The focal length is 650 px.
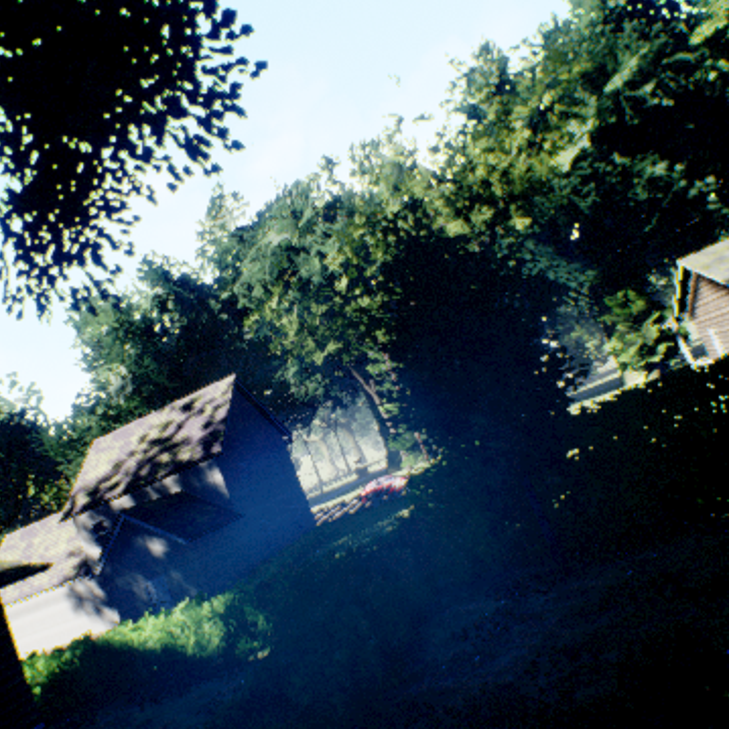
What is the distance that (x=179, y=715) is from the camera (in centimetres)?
1466

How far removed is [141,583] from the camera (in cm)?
2924

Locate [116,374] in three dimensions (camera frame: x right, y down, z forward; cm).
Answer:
(-2689, 116, 6795)

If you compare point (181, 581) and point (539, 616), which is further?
point (181, 581)

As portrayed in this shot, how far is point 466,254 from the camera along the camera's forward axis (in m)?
15.3

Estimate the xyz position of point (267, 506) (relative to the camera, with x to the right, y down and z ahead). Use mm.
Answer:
(-5747, 8376, 37220)

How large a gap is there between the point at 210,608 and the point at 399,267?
1106 centimetres

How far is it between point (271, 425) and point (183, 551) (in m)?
14.9

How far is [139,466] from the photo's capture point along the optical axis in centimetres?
3631

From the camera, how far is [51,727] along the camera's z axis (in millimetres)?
17801

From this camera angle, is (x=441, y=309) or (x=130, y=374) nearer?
(x=441, y=309)

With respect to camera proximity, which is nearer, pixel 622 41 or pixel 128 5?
pixel 128 5

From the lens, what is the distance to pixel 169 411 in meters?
39.7

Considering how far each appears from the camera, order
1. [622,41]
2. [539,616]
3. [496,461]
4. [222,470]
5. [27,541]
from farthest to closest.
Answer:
[622,41] → [27,541] → [222,470] → [496,461] → [539,616]

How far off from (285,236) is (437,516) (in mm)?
61697

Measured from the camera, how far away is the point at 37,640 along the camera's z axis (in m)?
36.6

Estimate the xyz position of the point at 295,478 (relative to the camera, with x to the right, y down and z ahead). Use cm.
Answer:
(-468, 768, 4286)

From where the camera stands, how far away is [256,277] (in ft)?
246

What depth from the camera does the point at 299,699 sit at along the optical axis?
8.32 metres

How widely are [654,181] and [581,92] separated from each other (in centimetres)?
1158

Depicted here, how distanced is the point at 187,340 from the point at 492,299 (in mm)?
66168

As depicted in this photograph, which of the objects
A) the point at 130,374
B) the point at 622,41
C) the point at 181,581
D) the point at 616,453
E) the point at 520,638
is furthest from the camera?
the point at 130,374

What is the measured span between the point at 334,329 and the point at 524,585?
193 ft
